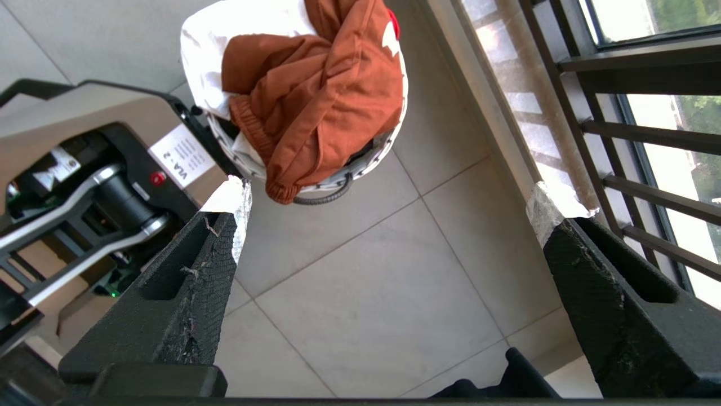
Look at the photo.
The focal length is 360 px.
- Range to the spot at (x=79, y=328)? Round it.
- It's roughly 0.82 metres from the lens.
